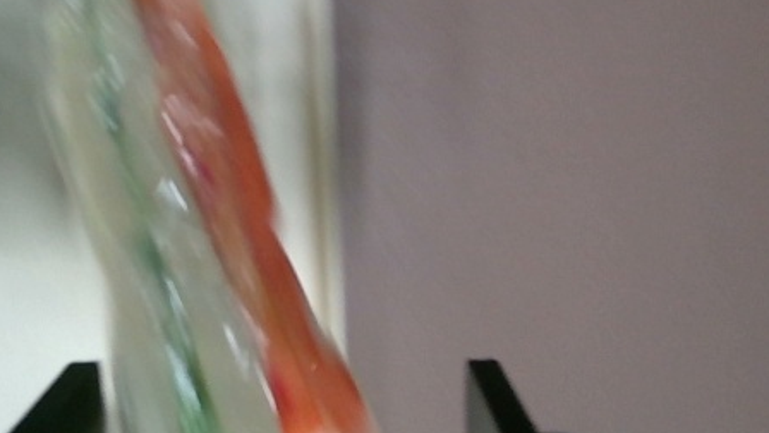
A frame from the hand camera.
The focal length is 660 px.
- the sandwich at x=213, y=298 left/right of gripper: Left.
- Gripper-view vertical move to the sandwich at x=213, y=298: Up.
